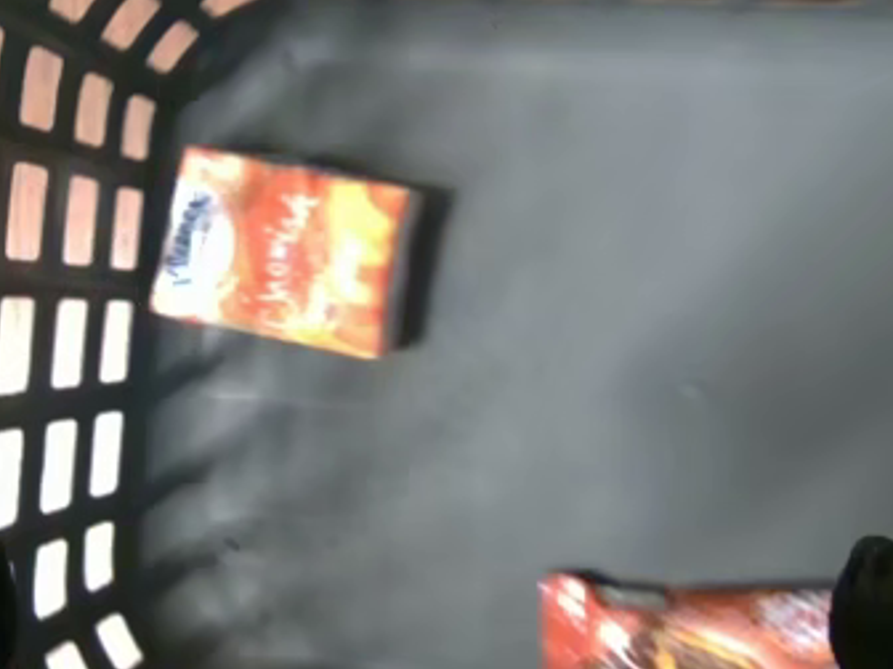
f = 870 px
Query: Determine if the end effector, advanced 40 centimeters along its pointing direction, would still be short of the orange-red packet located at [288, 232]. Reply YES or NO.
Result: NO
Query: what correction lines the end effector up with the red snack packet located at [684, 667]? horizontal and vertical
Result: 7.9 centimeters right, then 13.7 centimeters down
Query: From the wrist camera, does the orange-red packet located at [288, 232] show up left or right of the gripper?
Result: left
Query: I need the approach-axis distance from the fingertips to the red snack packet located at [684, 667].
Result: 10.4 centimeters
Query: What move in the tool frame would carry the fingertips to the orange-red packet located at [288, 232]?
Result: 3.7 centimeters left, then 2.8 centimeters down, then 16.7 centimeters forward
